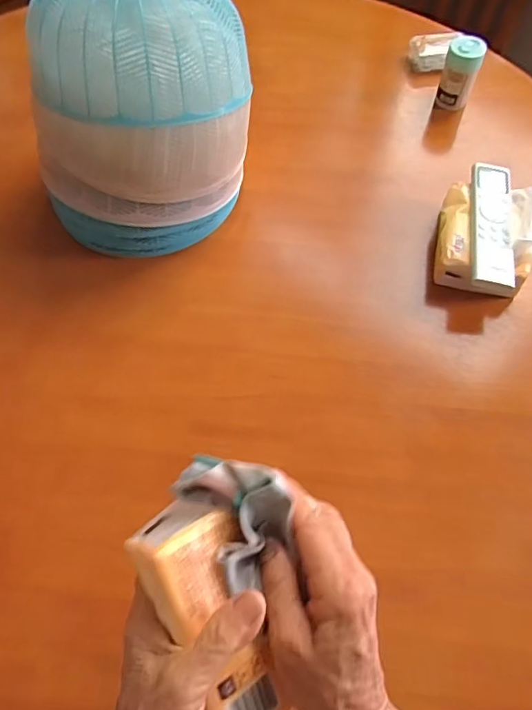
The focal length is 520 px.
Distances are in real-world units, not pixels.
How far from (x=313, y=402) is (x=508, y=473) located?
203 millimetres

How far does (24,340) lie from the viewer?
60.0 cm

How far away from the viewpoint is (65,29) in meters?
0.472

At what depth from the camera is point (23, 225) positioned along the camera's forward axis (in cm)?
67.0

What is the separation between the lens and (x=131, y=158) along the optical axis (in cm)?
53.6

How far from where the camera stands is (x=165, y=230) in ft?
2.036

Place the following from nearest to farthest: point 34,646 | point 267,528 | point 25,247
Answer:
1. point 267,528
2. point 34,646
3. point 25,247

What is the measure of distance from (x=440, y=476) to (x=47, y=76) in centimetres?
54.7

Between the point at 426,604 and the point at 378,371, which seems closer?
the point at 426,604

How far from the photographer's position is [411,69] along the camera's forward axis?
2.614 feet

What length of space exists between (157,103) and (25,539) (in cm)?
43.6

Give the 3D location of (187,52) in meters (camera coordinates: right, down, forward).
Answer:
(-0.075, -0.286, 0.491)

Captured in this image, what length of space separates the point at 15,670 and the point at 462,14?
4.860ft

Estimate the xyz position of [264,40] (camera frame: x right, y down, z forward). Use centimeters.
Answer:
(-0.3, -57.6, 95.1)

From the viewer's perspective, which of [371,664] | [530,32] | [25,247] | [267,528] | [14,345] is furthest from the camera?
[530,32]

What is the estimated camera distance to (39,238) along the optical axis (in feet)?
2.173

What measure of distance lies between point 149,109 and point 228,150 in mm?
107

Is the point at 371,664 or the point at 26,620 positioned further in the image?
the point at 26,620

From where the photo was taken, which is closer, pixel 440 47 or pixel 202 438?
pixel 202 438

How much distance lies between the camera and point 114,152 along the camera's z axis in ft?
1.746

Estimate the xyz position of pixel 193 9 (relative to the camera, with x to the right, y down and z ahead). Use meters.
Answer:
(-0.069, -0.327, 0.493)

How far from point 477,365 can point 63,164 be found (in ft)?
1.636

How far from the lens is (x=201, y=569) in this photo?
10.97 inches
